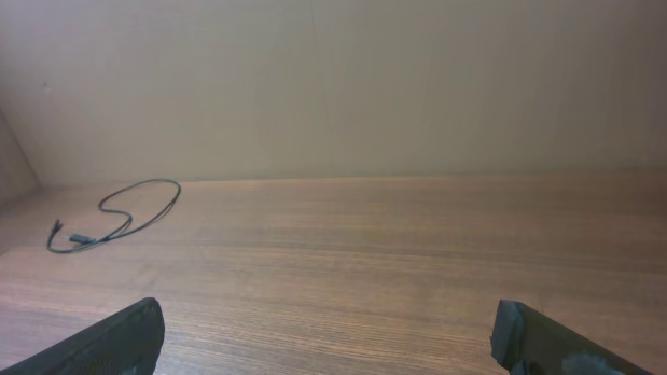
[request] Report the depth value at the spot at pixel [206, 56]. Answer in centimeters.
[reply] It's about 63.8 cm away.
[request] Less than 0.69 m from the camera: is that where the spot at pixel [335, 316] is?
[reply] Yes.
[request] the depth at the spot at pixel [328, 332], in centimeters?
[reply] The depth is 32.9 cm.
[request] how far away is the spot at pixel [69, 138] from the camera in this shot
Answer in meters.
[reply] That's 0.824 m.
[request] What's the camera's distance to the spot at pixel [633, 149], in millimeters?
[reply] Approximately 515 mm.
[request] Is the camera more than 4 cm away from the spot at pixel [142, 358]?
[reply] Yes.
